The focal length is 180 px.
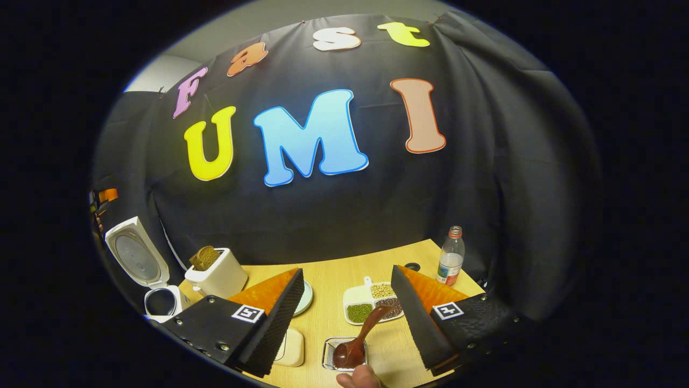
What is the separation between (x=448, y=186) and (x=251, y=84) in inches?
31.49

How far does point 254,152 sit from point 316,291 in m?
0.513

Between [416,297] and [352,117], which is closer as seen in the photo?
[416,297]

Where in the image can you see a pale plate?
[304, 297]

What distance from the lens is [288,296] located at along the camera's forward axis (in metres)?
0.095

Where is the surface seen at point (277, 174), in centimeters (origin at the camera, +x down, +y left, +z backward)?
(-7.7, 20.2, -48.4)

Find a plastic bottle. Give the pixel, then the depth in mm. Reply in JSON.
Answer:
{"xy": [451, 256], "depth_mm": 292}

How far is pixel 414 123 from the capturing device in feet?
1.438

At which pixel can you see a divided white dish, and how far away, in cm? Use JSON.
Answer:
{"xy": [353, 295], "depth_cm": 39.0}

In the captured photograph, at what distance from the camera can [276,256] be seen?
0.568 m

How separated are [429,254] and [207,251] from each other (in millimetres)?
702

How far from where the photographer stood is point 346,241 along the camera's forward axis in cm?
54.5

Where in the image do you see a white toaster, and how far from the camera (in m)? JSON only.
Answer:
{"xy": [216, 276], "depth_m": 0.336}

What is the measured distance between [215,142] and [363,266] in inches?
27.89

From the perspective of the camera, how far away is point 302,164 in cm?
47.4

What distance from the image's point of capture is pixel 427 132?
1.459 feet

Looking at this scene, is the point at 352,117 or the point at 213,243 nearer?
the point at 352,117

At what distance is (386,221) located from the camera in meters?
0.528

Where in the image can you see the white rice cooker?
(140, 257)

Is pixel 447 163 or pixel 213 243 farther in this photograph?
pixel 213 243

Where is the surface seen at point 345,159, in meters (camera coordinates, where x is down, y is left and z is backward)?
(-0.118, -0.002, -0.469)

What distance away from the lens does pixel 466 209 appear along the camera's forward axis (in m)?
0.514

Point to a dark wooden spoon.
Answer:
(361, 335)
